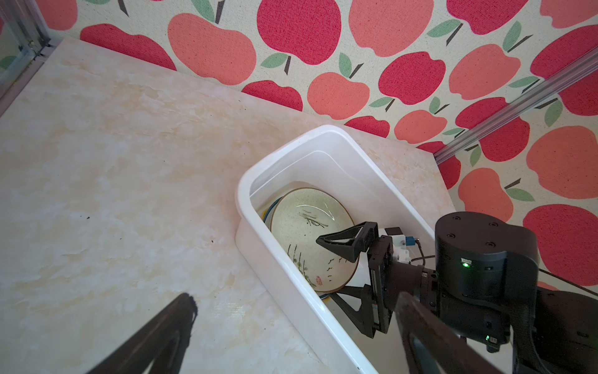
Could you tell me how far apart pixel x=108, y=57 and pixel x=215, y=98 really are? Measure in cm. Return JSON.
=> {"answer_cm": 22.4}
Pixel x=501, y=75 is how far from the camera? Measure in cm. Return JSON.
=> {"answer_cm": 58.3}
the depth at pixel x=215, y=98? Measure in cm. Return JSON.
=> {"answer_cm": 51.4}
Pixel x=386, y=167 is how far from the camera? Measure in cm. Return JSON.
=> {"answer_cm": 66.6}
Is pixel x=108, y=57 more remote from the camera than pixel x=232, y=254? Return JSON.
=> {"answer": true}
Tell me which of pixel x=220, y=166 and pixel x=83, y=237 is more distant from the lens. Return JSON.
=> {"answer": "pixel x=220, y=166"}
